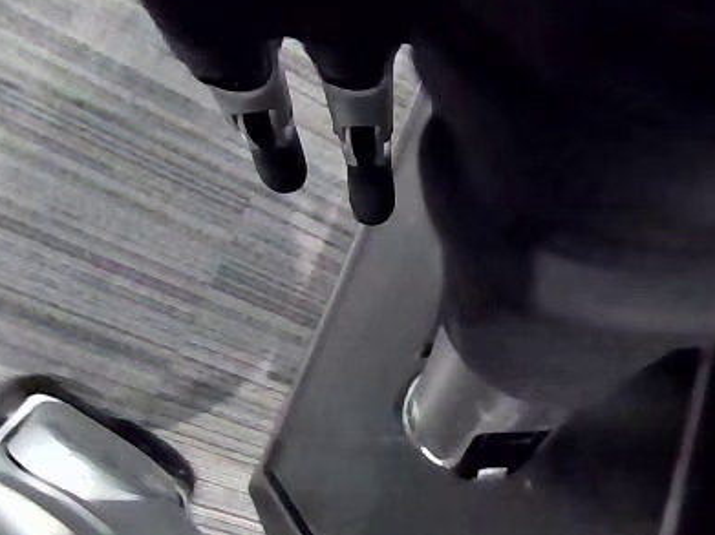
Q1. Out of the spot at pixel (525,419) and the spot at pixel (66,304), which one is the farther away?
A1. the spot at pixel (66,304)

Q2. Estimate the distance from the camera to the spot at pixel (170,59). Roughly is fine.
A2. 59 cm

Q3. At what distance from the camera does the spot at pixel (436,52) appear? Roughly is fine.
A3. 6 cm

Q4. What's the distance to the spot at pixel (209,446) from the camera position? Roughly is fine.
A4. 54 cm

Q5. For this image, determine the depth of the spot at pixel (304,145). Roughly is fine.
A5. 62 cm

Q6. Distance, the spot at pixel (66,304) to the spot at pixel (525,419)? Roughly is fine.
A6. 52 cm

